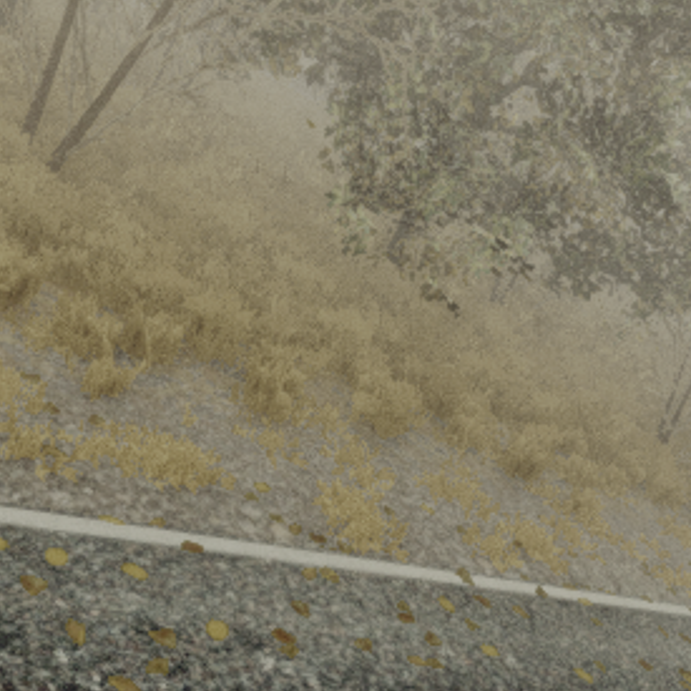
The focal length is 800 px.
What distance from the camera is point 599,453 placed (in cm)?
1113

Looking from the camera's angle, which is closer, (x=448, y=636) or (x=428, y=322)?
(x=448, y=636)

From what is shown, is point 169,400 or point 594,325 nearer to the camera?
point 169,400

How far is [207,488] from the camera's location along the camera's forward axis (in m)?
5.88

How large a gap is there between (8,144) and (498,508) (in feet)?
22.0

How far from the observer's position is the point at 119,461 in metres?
5.57

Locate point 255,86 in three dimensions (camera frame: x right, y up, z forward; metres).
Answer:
(-2.35, 7.09, 25.27)

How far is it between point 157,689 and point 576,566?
16.5 feet

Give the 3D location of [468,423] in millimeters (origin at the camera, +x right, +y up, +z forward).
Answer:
(1409, -916, 8886)

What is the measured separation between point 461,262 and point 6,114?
5.69 metres

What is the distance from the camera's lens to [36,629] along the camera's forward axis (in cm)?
378

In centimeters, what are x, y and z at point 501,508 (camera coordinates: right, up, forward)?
(162, -170, 796)

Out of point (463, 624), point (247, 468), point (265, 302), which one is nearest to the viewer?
point (463, 624)

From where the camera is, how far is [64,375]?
639 cm

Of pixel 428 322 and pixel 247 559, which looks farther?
pixel 428 322

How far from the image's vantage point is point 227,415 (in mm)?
7015

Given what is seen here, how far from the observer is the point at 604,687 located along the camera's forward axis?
17.8 ft

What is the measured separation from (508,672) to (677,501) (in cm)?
668

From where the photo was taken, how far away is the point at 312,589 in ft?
16.5

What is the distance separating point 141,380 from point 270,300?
3.04 m

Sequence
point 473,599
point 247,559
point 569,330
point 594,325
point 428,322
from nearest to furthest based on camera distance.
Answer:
point 247,559, point 473,599, point 428,322, point 569,330, point 594,325

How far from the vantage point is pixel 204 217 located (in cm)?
1096

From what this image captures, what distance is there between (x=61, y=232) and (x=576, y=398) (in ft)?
22.7
